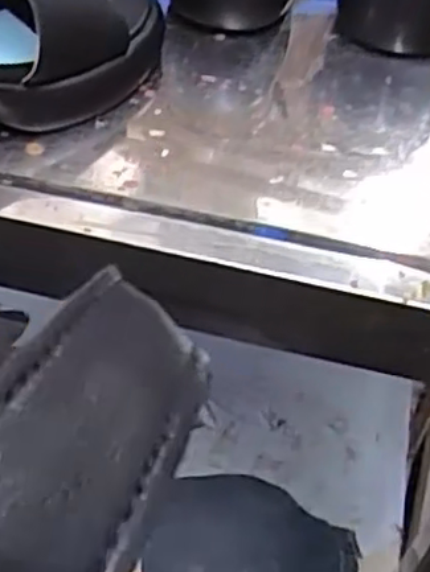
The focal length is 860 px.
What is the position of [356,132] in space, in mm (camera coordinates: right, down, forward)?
(75, -82, 469)

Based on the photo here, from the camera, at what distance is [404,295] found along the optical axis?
389mm

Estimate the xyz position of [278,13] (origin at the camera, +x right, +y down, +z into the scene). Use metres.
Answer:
(0.038, -0.165, 0.527)

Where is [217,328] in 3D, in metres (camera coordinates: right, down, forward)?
(0.001, 0.021, 0.421)

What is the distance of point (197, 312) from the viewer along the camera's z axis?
417 millimetres

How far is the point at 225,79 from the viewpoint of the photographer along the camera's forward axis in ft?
1.614

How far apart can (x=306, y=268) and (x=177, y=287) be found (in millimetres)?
61

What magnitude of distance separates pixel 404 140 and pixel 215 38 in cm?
13.2

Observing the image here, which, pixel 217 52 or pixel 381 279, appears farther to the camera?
pixel 217 52

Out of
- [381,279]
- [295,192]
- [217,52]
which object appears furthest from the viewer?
[217,52]

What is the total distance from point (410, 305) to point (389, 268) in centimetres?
2.2

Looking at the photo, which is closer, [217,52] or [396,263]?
[396,263]

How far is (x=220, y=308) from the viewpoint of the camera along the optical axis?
1.348 ft

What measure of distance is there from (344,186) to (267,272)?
80 mm

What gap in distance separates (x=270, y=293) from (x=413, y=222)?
0.082 meters

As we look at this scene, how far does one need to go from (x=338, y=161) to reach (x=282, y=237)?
70 mm

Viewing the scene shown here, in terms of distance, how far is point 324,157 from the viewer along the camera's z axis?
0.452 m

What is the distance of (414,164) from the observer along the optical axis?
1.495 feet

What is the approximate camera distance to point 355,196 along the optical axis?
0.436 metres

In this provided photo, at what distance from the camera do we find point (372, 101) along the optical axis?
491 mm

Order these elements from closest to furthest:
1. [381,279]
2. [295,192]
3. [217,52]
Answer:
[381,279] < [295,192] < [217,52]

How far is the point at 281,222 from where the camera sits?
0.412 meters
